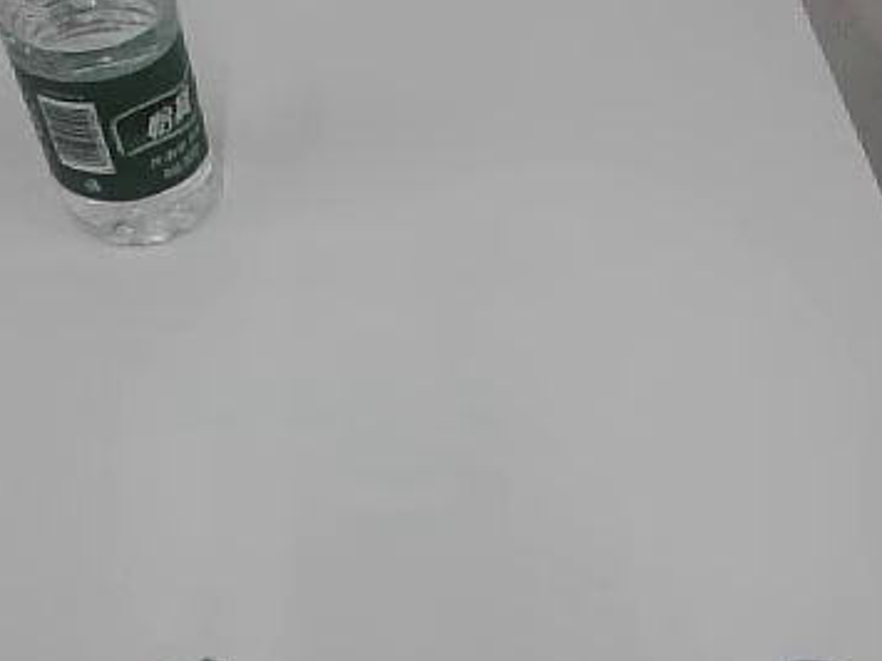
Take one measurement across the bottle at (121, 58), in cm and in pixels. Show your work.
Real size ≈ 5.8 cm
Edges: (17, 85), (185, 42)
Apparent size = √((185 - 17)² + (85 - 42)²) = 173 px
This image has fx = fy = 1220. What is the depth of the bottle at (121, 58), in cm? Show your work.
Distance from the camera = focal length · real size / apparent size = 1220 · 5.8 / 173 = 40.9 cm
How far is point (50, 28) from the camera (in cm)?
39.4
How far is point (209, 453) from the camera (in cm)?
40.9
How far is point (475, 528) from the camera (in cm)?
39.4
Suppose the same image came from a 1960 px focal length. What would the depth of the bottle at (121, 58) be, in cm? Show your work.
Distance from the camera = focal length · real size / apparent size = 1960 · 5.8 / 173 = 65.7 cm
